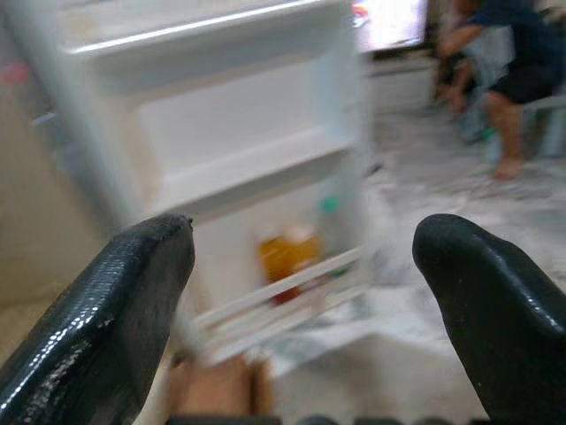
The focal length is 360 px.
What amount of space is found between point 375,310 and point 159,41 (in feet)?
2.871

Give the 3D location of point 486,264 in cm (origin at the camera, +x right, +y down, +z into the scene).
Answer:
(4.2, 1.1, 7.6)

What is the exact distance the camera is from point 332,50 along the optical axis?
51.5 centimetres

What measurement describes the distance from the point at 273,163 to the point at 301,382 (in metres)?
0.613

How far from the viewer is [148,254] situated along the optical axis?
70mm

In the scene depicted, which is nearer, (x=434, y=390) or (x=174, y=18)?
(x=174, y=18)

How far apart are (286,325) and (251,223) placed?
0.705ft

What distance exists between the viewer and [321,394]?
871mm

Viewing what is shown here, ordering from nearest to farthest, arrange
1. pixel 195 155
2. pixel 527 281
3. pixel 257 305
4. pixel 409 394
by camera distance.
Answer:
1. pixel 527 281
2. pixel 195 155
3. pixel 257 305
4. pixel 409 394

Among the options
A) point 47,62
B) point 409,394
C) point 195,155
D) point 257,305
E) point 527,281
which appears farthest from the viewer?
point 409,394

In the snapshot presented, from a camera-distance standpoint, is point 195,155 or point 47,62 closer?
point 47,62

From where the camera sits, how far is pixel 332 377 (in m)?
0.897

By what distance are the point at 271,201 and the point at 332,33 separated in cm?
26.9

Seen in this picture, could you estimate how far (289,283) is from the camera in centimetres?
63.0

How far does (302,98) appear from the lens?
0.552 metres

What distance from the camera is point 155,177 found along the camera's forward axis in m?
0.525

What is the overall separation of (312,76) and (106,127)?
11.62 inches

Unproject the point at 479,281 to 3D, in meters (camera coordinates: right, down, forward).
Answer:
(0.042, 0.015, 0.078)

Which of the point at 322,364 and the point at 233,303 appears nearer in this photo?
the point at 233,303

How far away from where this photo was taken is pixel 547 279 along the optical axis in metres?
0.070

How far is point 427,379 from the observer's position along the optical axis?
869 millimetres

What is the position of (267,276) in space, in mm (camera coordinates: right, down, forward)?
(-32, 119, 657)

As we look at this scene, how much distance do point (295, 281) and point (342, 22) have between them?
16.02 inches
